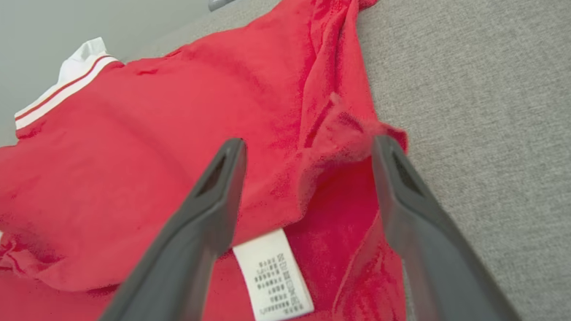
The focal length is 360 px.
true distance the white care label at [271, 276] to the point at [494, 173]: 0.10 m
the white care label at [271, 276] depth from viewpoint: 0.15 m
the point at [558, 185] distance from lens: 0.13 m
